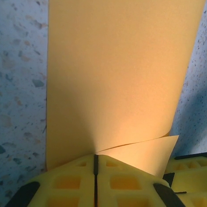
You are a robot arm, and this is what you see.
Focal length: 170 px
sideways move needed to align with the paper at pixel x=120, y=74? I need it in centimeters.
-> right 1.2 centimeters
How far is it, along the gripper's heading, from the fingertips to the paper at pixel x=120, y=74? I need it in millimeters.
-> 16 millimeters
